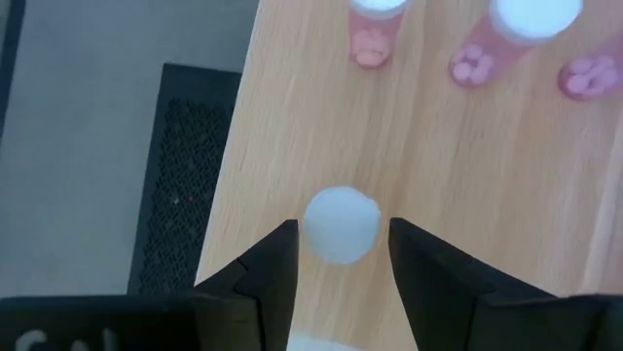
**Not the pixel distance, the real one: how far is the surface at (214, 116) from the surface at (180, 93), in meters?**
Approximately 0.086 m

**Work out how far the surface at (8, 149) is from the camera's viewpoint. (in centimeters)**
Approximately 126.7 cm

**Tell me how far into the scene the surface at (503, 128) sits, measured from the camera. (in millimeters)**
Approximately 161 mm

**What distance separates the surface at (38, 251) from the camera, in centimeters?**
Approximately 123.9 cm

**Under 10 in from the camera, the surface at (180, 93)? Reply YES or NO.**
NO

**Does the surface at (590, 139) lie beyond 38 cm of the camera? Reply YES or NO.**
NO

